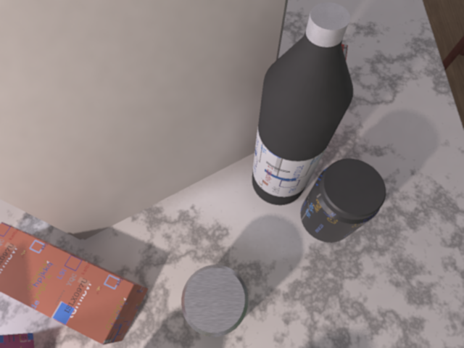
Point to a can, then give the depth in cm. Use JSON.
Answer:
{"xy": [214, 300], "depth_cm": 34.2}

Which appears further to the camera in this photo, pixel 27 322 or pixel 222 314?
pixel 27 322

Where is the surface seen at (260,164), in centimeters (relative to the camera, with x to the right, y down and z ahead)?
(3.8, -1.2, 41.8)

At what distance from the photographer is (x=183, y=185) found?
50.5 cm

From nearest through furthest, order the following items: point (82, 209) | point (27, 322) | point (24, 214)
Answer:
point (82, 209)
point (27, 322)
point (24, 214)

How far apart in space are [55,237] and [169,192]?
186mm

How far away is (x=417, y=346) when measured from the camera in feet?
1.372

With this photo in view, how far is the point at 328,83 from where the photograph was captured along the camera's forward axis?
10.56 inches

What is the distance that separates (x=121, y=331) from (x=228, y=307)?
0.166 m

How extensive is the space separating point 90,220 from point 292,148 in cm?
29.7

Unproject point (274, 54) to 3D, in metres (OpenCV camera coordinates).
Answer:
(0.047, -0.132, 0.347)

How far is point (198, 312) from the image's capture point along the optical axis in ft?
1.104

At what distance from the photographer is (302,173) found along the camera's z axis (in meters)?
0.396

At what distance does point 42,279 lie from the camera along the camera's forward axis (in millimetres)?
391

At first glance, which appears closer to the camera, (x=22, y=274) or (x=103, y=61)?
(x=103, y=61)

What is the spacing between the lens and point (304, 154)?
34.7cm

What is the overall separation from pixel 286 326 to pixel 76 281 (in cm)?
28.0

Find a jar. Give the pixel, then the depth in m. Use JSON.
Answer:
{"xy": [342, 200], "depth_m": 0.369}

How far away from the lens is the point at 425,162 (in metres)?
0.532
